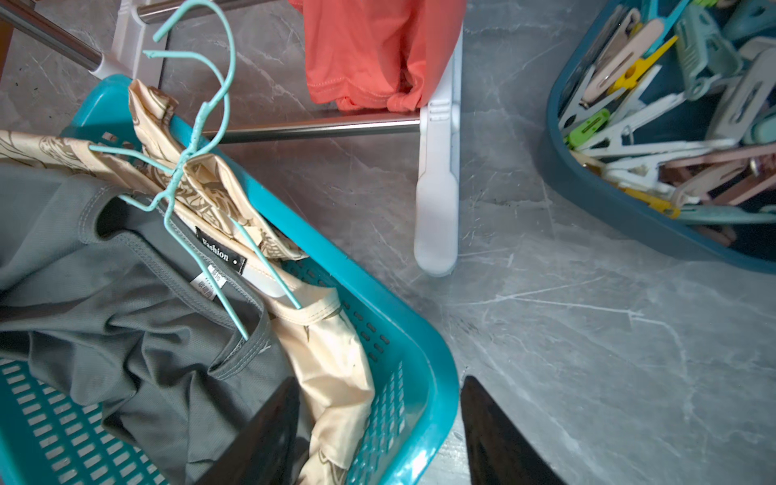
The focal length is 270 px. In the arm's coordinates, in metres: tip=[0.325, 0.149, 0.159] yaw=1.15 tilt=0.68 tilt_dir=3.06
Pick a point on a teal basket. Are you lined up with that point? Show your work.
Teal basket: pixel (344, 269)
Going straight down, the gripper lands at: (407, 356)
Gap right in the image ≈ -0.036 m
Gap up in the image ≈ 0.043 m
Image right, in the arm's axes = (cos(yaw), sin(yaw)) = (cos(1.15), sin(1.15)) = (0.408, 0.913)
Image up, in the arm's axes = (-sin(yaw), cos(yaw)) = (-0.913, 0.408)
Move = gap right × image right + gap up × image up = -0.036 × (0.408, 0.913) + 0.043 × (-0.913, 0.408) = (-0.054, -0.015) m
New position = tip + move = (0.325, 0.149) + (-0.054, -0.015) = (0.271, 0.134) m
Distance to move = √((-0.054)² + (-0.015)²) = 0.056 m
Lined up (within 0.02 m)? 0.056 ≥ 0.02, so no
